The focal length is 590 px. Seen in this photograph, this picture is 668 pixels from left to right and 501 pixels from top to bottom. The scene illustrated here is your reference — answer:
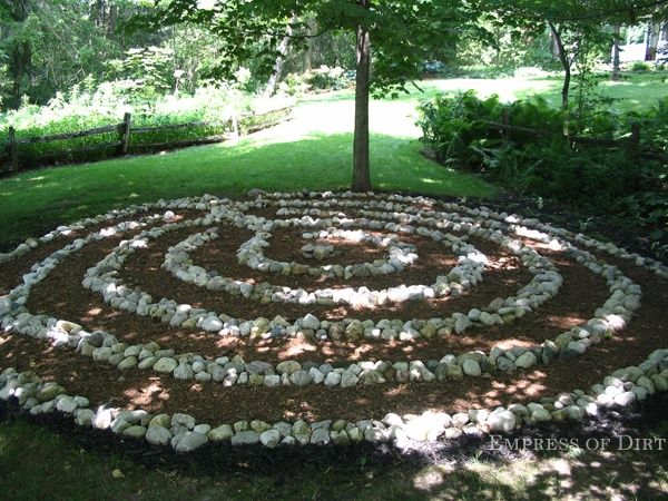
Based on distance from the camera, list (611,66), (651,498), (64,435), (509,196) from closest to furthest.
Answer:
1. (651,498)
2. (64,435)
3. (509,196)
4. (611,66)

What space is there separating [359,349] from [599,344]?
6.53ft

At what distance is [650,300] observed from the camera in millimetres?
5758

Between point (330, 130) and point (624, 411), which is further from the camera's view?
point (330, 130)

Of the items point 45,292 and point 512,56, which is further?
point 512,56

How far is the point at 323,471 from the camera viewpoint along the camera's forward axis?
3.43 metres

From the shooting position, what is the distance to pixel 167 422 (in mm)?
3846

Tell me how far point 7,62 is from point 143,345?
974 inches

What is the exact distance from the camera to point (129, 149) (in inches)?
568

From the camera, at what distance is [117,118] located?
607 inches

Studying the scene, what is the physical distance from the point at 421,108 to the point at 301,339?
387 inches

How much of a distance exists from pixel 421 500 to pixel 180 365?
7.05ft

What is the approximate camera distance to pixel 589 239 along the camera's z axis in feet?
24.7

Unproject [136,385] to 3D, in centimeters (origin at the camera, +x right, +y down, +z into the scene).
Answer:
(-145, 99, 436)

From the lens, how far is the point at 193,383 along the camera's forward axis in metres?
4.39

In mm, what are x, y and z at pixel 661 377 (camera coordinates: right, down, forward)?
(2362, 918, 4285)

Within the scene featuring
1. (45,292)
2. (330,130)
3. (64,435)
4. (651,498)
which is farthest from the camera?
(330,130)

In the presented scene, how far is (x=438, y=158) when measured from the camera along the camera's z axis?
12.8 m

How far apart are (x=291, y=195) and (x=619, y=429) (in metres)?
6.64

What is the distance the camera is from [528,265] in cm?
663

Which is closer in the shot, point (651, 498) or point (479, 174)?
point (651, 498)

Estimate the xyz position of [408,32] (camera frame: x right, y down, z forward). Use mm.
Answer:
(837, -2460, 6723)

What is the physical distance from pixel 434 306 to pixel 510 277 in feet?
3.89
